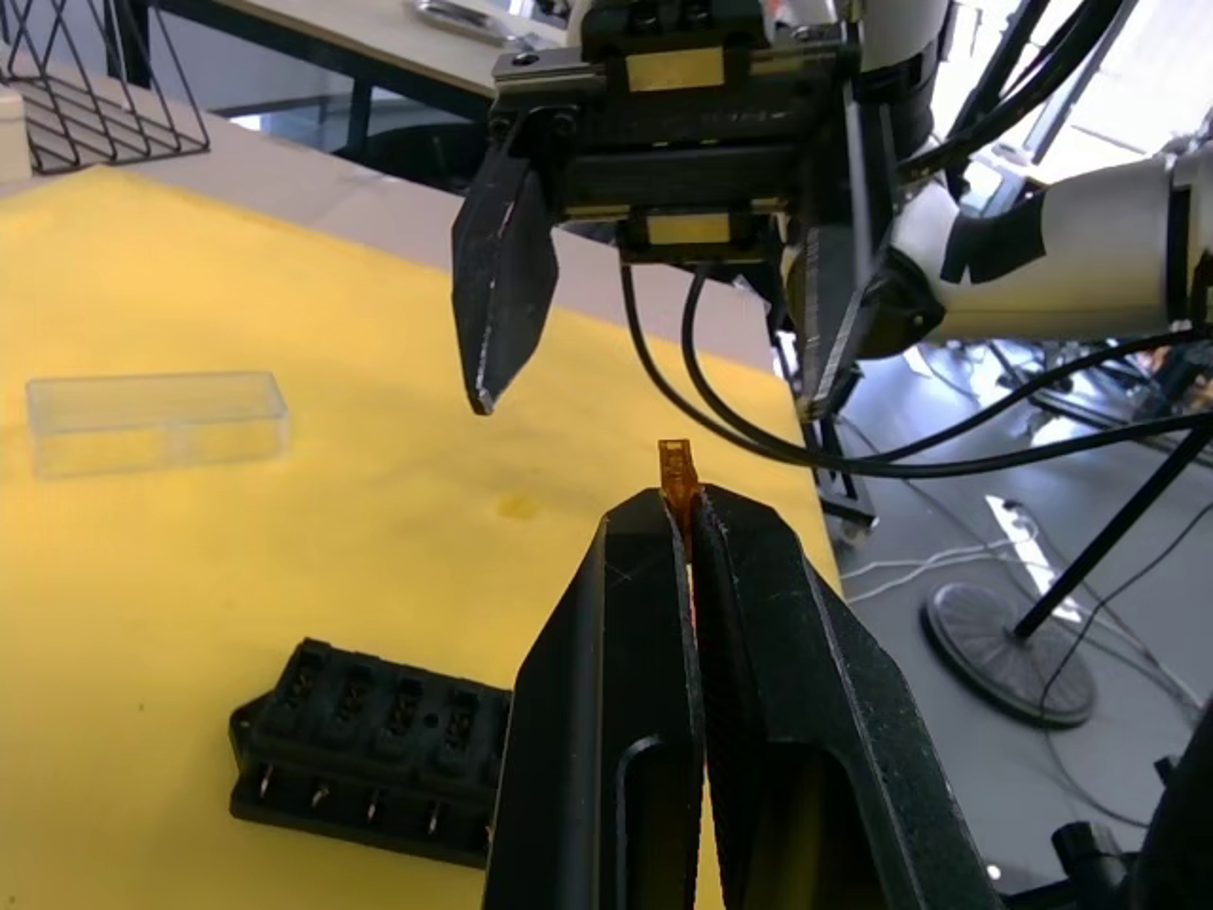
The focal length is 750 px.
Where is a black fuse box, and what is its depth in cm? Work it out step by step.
Location: (368, 749)
Endpoints: (347, 838), (384, 662)
Size in the image = sqrt((384 - 347)^2 + (838 - 662)^2) = 180 px
Actual size: about 4.8 cm
Distance from the camera = focal length * actual size / size in the image = 750 * 4.8 / 180 = 20.0 cm
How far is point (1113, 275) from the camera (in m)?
0.284
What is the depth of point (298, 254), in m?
0.477
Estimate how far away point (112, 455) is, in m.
0.287
